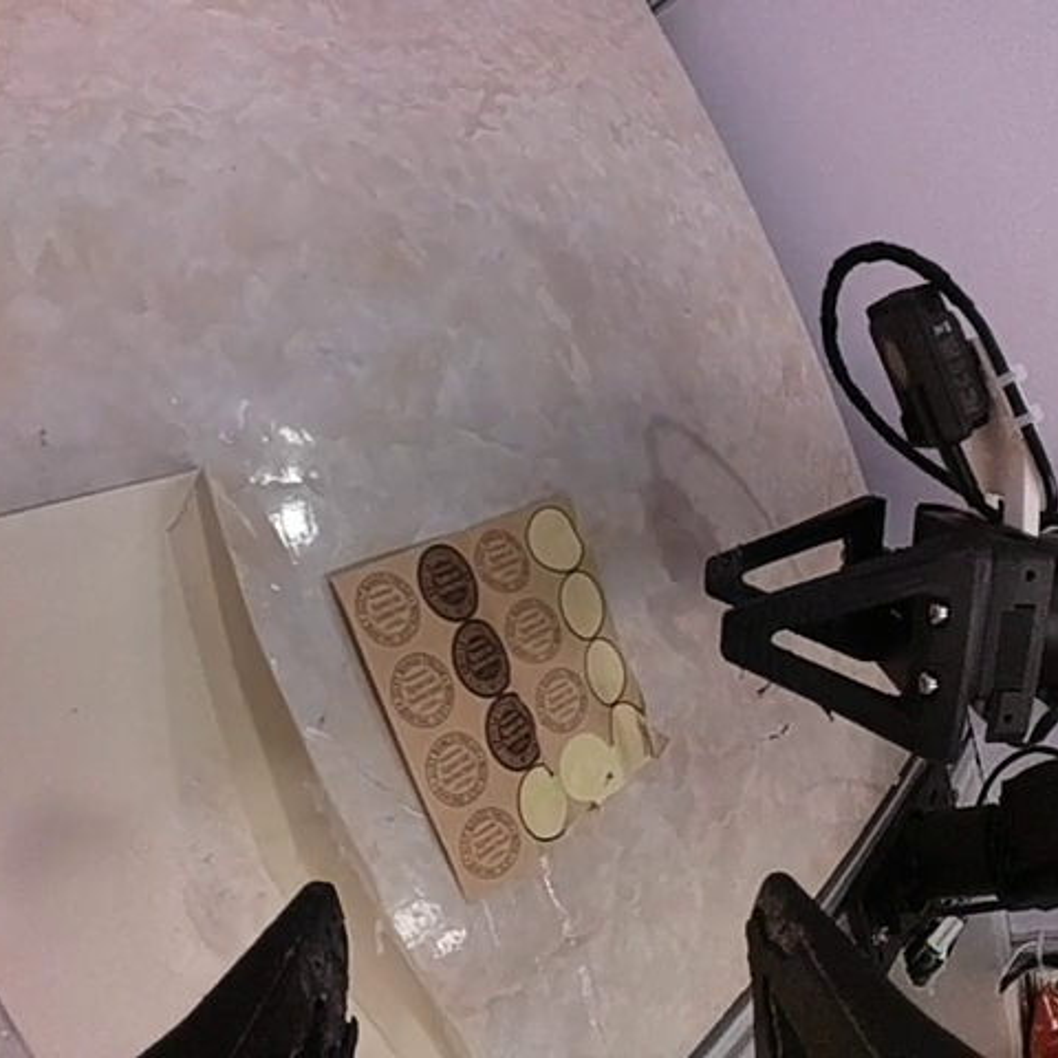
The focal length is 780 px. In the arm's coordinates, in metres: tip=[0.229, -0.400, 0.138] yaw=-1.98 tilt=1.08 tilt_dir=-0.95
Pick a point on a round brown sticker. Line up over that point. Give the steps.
Round brown sticker: at (455, 770)
Where the gripper would land: (210, 867)
Gap right in the picture ≈ 0.083 m
Gap up in the picture ≈ 0.035 m
Picture right, in the arm's axes = (cos(yaw), sin(yaw)) = (cos(-1.98), sin(-1.98)) = (-0.398, -0.917)
Picture up, in the arm's axes = (-sin(yaw), cos(yaw)) = (0.917, -0.398)
Move = gap right * picture right + gap up * picture up = 0.083 * (-0.398, -0.917) + 0.035 * (0.917, -0.398) = (-0.001, -0.090) m
Goal = tip + move = (0.229, -0.400) + (-0.001, -0.090) = (0.228, -0.490) m
Length of the move = sqrt((-0.001)^2 + (-0.090)^2) = 0.090 m
Lined up already (within 0.02 m)? 0.090 >= 0.02, so no
